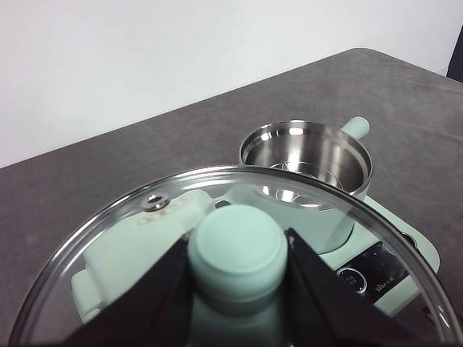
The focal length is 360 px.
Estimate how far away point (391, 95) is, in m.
0.848
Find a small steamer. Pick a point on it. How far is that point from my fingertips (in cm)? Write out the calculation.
Where the fingertips would meet: pixel (241, 243), depth ≈ 12.3 cm
Small steamer: pixel (305, 156), depth ≈ 49.2 cm
Ahead = object depth - fingertip depth = 49.2 - 12.3 = 36.9 cm
Right of the fingertips ≈ 9.0 cm
Down from the fingertips ≈ -2.8 cm
Total distance = √(ahead² + right² + down²) = √(36.9² + 9.0² + (-2.8)²) = 38.1 cm
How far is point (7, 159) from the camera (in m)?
0.644
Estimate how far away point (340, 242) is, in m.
0.422
